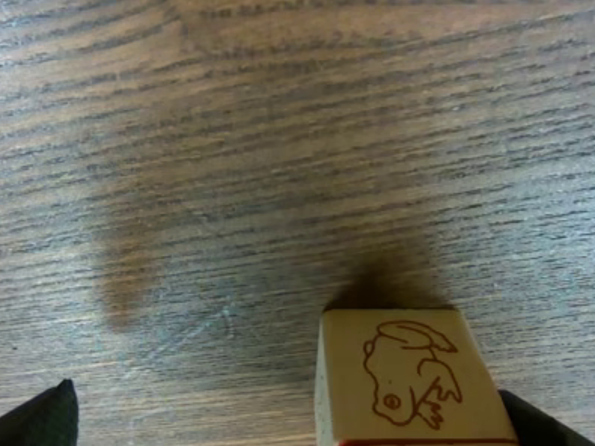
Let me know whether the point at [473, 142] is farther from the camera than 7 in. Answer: no
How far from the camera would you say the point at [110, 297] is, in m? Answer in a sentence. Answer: In camera coordinates, the point at [110, 297] has a depth of 0.099 m.
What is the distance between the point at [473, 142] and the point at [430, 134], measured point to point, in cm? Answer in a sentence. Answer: Measured point to point, the point at [473, 142] and the point at [430, 134] are 0.8 cm apart.
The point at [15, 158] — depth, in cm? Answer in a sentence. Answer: From the lens, the point at [15, 158] is about 8.2 cm away.
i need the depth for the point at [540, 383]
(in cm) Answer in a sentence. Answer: Looking through the camera, the point at [540, 383] is about 11.6 cm away.
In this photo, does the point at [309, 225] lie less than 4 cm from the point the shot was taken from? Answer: no
